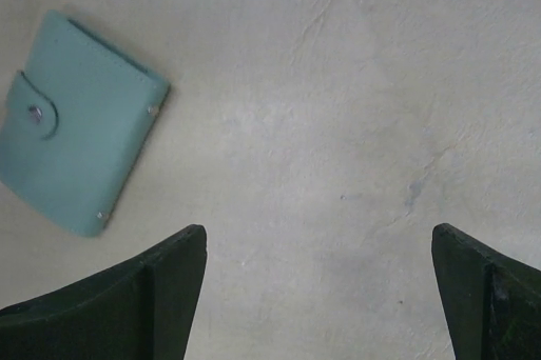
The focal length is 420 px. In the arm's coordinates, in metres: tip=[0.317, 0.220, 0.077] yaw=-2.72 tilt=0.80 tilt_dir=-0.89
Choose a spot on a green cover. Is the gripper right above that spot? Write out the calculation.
Green cover: at (83, 104)
Going straight down, the gripper lands at: (351, 204)
Offset right in the picture ≈ -0.139 m
Offset up in the picture ≈ 0.051 m
Picture right, in the arm's axes = (cos(yaw), sin(yaw)) = (cos(-2.72), sin(-2.72)) = (-0.912, -0.409)
Picture up, in the arm's axes = (-sin(yaw), cos(yaw)) = (0.409, -0.912)
Move = offset right · picture right + offset up · picture up = -0.139 · (-0.912, -0.409) + 0.051 · (0.409, -0.912) = (0.148, 0.010) m
Target = tip + move = (0.317, 0.220) + (0.148, 0.010) = (0.465, 0.230) m
Distance to move = √(0.148² + 0.010²) = 0.148 m
Lined up (within 0.02 m)? 0.148 ≥ 0.02, so no
